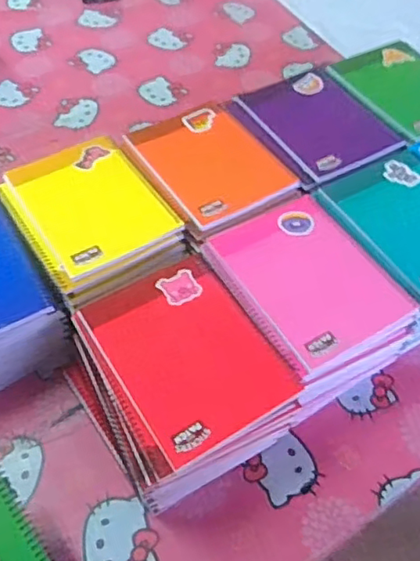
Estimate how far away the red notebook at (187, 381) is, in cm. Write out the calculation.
Endpoints: (140, 278), (232, 440)
Real span ~ 19.0 cm
Span in the image = sqrt((232 - 140)**2 + (440 - 278)**2) = 186 px
Focal length ~ 570 px
Depth = focal length * real span / span in the image = 570 * 19.0 / 186 = 58.2 cm
